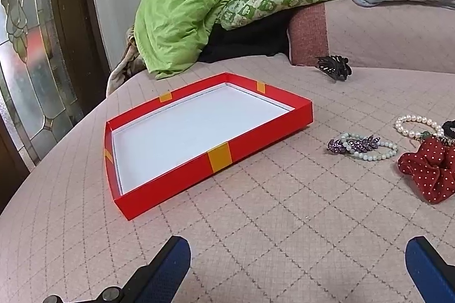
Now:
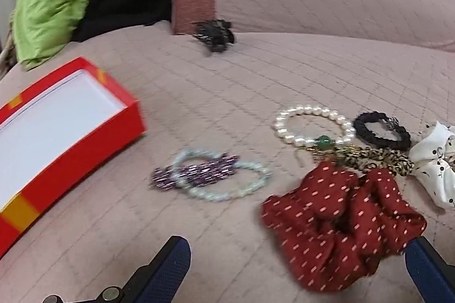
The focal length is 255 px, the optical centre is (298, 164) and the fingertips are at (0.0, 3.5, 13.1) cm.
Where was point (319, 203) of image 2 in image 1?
[430, 155]
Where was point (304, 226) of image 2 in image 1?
[424, 165]
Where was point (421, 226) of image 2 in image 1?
out of view
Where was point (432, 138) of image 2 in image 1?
out of view
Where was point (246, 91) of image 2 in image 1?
[370, 106]
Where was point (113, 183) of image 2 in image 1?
[294, 150]
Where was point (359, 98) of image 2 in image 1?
[444, 114]
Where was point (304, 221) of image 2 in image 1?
[424, 163]
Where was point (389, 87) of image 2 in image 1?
out of view
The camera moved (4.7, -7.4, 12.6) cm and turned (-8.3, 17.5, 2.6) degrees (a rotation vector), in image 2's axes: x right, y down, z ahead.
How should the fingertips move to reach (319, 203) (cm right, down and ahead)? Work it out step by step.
Match in image 1: (430, 155)
Lens distortion: large, but it has little effect on this depth
Corrected for the turn = (430, 155) rotated by (8.3, -17.5, -2.6) degrees = (342, 116)
Shift in y = 116 - 203 = -87 px
Pixels from centre = 116 - 164 = -48 px
Depth = (focal length * move down - pixels from centre * move ahead) / shift = (255 * (-7.4) - (-48) * 12.6) / (-87) = (-1887 - (-604.8)) / (-87) = -1282.2 / (-87) = 14.7 cm
Right of the camera = (x - centre x) * depth / focal length = (319 - 298) * 14.7 / 255 = 1.2 cm
Down from the camera = (y - centre y) * depth / focal length = (203 - 164) * 14.7 / 255 = 2.2 cm
From the fingertips = (right, down, depth) - fingertips = (1.2, 2.2, 14.7) - (0.0, 3.5, 13.1) = (1.2, -1.3, 1.6) cm
Between the fingers? no
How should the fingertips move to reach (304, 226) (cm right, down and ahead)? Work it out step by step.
Match in image 1: (424, 165)
Lens distortion: large, but it has little effect on this depth
Corrected for the turn = (424, 165) rotated by (8.3, -17.5, -2.6) degrees = (337, 126)
Shift in y = 126 - 226 = -100 px
Pixels from centre = 126 - 164 = -38 px
Depth = (focal length * move down - pixels from centre * move ahead) / shift = (255 * (-7.4) - (-38) * 12.6) / (-100) = (-1887 - (-478.8)) / (-100) = -1408.2 / (-100) = 14.1 cm
Right of the camera = (x - centre x) * depth / focal length = (304 - 298) * 14.1 / 255 = 0.3 cm
Down from the camera = (y - centre y) * depth / focal length = (226 - 164) * 14.1 / 255 = 3.4 cm
From the fingertips = (right, down, depth) - fingertips = (0.3, 3.4, 14.1) - (0.0, 3.5, 13.1) = (0.3, -0.1, 1.0) cm
Between the fingers? maybe
